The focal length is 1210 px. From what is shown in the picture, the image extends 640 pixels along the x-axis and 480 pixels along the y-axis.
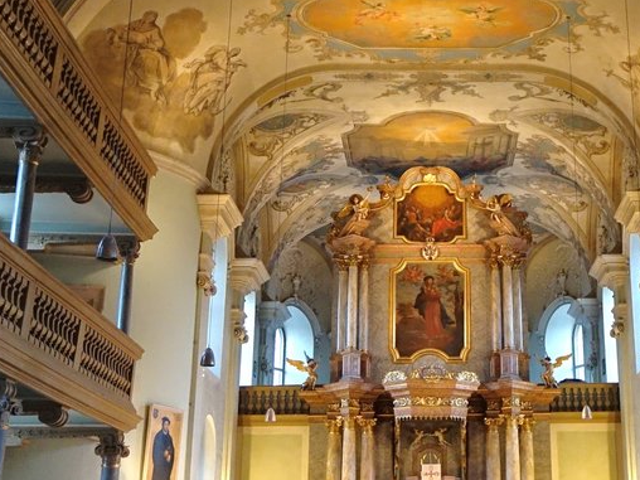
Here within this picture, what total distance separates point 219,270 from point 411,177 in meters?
5.73

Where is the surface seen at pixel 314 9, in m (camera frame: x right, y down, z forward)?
(-0.11, -4.12, 21.59)

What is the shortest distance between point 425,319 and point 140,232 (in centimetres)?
1547

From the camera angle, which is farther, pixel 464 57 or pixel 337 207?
pixel 337 207

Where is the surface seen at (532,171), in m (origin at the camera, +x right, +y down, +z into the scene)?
(5.37, -1.71, 30.32)

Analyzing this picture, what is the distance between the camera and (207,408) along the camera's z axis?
26180 millimetres

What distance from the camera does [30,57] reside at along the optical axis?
14284 millimetres

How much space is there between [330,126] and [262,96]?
3.45 m

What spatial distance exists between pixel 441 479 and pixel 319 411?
3668 millimetres

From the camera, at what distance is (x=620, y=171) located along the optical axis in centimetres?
2598

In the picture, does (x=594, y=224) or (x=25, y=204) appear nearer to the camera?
(x=25, y=204)

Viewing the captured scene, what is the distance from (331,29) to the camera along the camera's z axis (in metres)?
22.5

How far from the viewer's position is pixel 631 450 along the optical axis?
27934 mm

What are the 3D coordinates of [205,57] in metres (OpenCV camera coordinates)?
(-2.05, -3.32, 22.16)

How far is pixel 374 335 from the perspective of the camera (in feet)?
110

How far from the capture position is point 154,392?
2188 centimetres

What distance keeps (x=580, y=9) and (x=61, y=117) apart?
9.85 m

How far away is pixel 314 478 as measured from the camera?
105 feet

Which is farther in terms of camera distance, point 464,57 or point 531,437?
point 531,437

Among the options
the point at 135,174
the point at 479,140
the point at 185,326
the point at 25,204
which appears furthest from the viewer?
the point at 479,140

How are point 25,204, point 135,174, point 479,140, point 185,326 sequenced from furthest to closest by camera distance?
point 479,140 → point 185,326 → point 135,174 → point 25,204

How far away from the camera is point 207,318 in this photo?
81.4 ft

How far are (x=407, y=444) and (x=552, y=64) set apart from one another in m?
12.9
